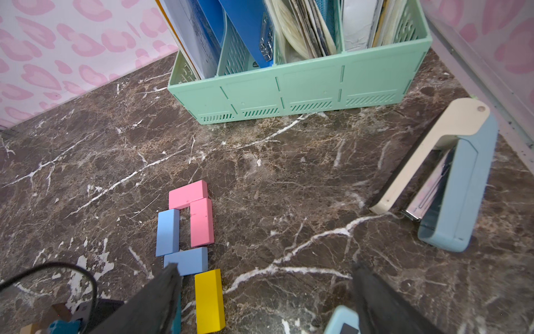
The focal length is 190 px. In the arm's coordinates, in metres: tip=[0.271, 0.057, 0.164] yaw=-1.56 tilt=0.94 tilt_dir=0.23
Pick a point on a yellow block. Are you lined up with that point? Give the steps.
Yellow block: at (209, 301)
Going straight down, the gripper lands at: (301, 268)
Offset right in the picture ≈ -0.114 m
Offset up in the picture ≈ -0.035 m
Picture right, in the arm's axes = (cos(yaw), sin(yaw)) = (cos(-1.56), sin(-1.56)) = (0.011, -1.000)
Picture up, in the arm's axes = (-sin(yaw), cos(yaw)) = (1.000, 0.011)
Move = offset right * picture right + offset up * picture up = -0.114 * (0.011, -1.000) + (-0.035) * (1.000, 0.011) = (-0.036, 0.114) m
Goal = tip + move = (0.271, 0.057) + (-0.036, 0.114) = (0.235, 0.171) m
Length of the move = sqrt((-0.036)^2 + 0.114^2) = 0.120 m
Lined up (within 0.02 m)? 0.120 >= 0.02, so no
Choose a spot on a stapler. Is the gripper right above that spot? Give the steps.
Stapler: at (451, 185)
Going straight down, the gripper lands at: (301, 268)
Offset right in the picture ≈ 0.158 m
Offset up in the picture ≈ 0.071 m
Picture right, in the arm's axes = (cos(yaw), sin(yaw)) = (cos(-1.56), sin(-1.56)) = (0.011, -1.000)
Picture up, in the arm's axes = (-sin(yaw), cos(yaw)) = (1.000, 0.011)
Move = offset right * picture right + offset up * picture up = 0.158 * (0.011, -1.000) + 0.071 * (1.000, 0.011) = (0.073, -0.157) m
Goal = tip + move = (0.271, 0.057) + (0.073, -0.157) = (0.344, -0.100) m
Length of the move = sqrt(0.073^2 + (-0.157)^2) = 0.173 m
Lined up (within 0.02 m)? 0.173 >= 0.02, so no
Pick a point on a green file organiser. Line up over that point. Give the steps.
Green file organiser: at (303, 86)
Going straight down, the gripper lands at: (301, 268)
Offset right in the picture ≈ 0.026 m
Offset up in the picture ≈ 0.206 m
Picture right, in the arm's axes = (cos(yaw), sin(yaw)) = (cos(-1.56), sin(-1.56)) = (0.011, -1.000)
Picture up, in the arm's axes = (-sin(yaw), cos(yaw)) = (1.000, 0.011)
Move = offset right * picture right + offset up * picture up = 0.026 * (0.011, -1.000) + 0.206 * (1.000, 0.011) = (0.206, -0.024) m
Goal = tip + move = (0.271, 0.057) + (0.206, -0.024) = (0.477, 0.033) m
Length of the move = sqrt(0.206^2 + (-0.024)^2) = 0.207 m
Lined up before the move (within 0.02 m)? 0.207 >= 0.02, so no
